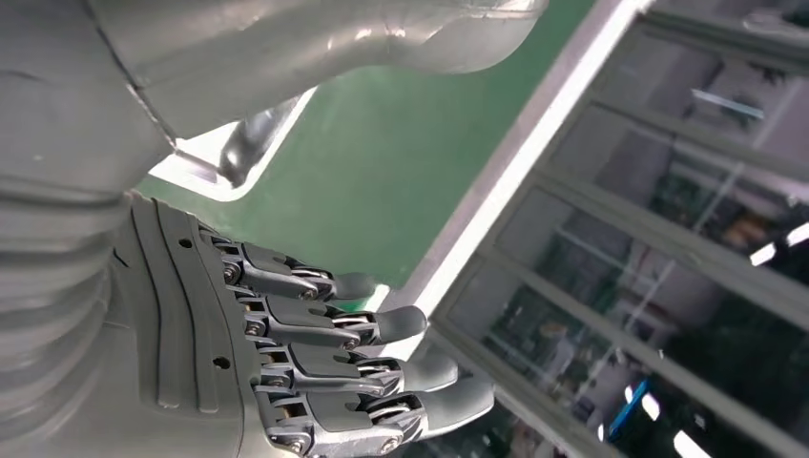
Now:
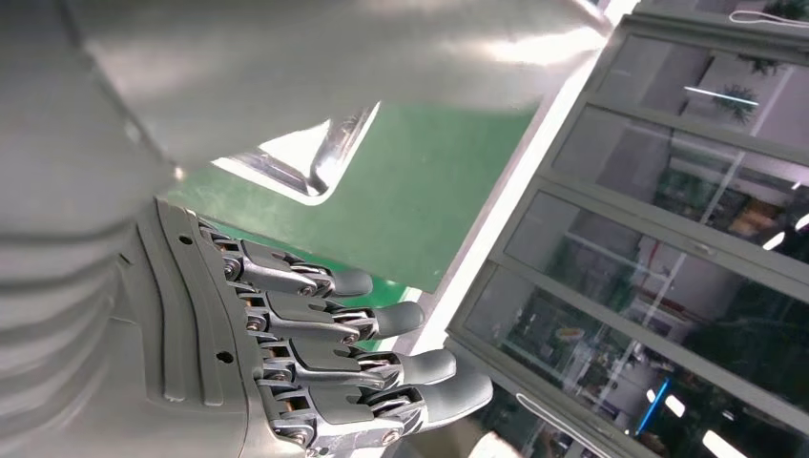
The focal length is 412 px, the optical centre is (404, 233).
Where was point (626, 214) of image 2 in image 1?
[619, 216]
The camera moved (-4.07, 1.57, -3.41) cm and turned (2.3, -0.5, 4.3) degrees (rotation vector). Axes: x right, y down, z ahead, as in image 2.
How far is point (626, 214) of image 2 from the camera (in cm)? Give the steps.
Same point in image 1: (619, 216)
Lens distortion: small
With the camera's turn undone = (619, 216) rotated by (-2.3, 0.5, -4.3) degrees = (622, 216)
Shift in x = 622 - 626 = -4 px, too small to triangulate
Depth ~ 236.4 cm
